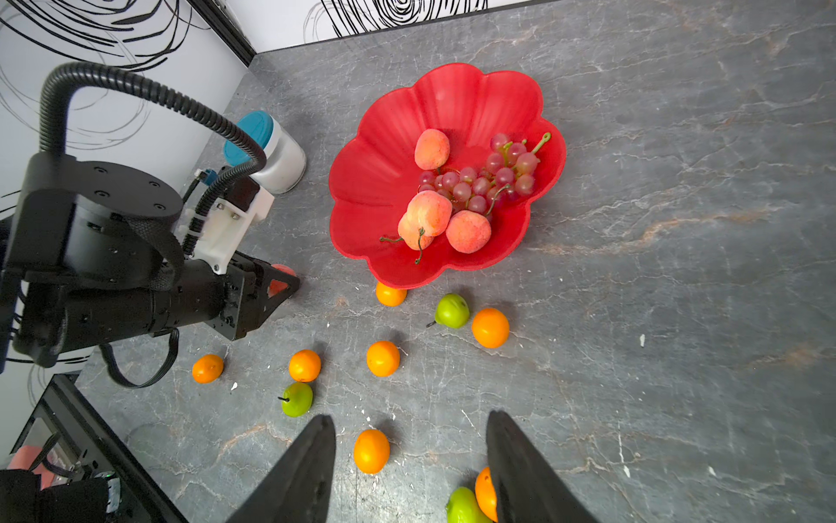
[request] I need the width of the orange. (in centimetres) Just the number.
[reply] 3.1
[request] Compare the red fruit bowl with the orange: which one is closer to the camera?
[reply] orange
